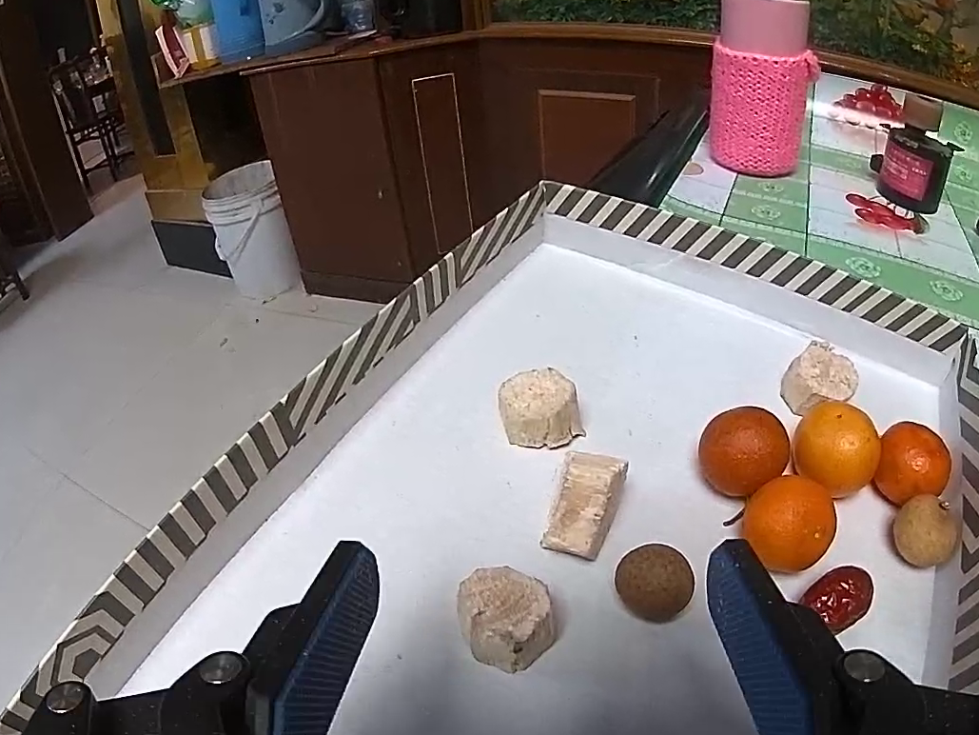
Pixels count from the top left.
Query: Comparing the bucket @ (244, 210) with the pink knit-covered jar, is it an error to call the bucket @ (244, 210) the smaller one?
Result: yes
Query: If a grayscale depth render shows close things white and distant things black, which would be whiter, the small orange fruit @ (789, 525) or the pink knit-covered jar?
Result: the small orange fruit
Query: Assuming x increases rightward, does the brown round fruit @ (656, 580) have a smaller x-coordinate than the image's centre pixel?
Result: no
Query: Would placing the bucket @ (244, 210) require less free space than placing the pink knit-covered jar?
Result: no
